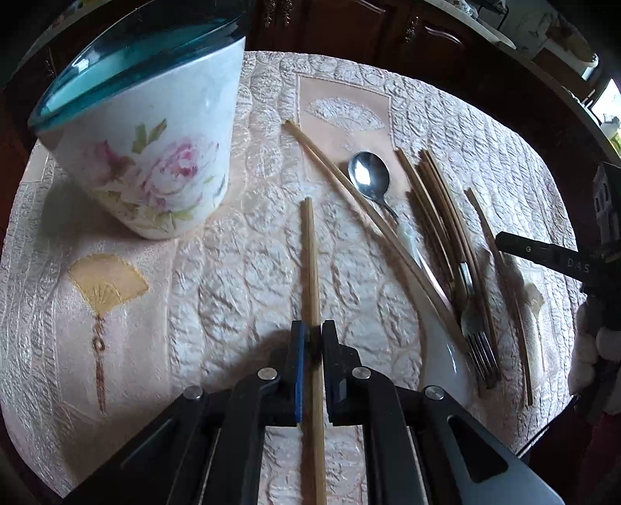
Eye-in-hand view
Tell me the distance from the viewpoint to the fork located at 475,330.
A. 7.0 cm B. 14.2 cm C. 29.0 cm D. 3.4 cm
B
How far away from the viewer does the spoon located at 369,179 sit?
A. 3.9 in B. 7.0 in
B
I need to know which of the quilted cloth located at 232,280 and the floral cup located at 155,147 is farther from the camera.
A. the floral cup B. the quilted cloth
B
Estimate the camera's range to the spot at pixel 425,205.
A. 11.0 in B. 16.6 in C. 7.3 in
C
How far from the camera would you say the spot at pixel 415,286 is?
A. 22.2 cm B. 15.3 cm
B
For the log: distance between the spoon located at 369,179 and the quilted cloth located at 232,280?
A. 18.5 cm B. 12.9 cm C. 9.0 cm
B
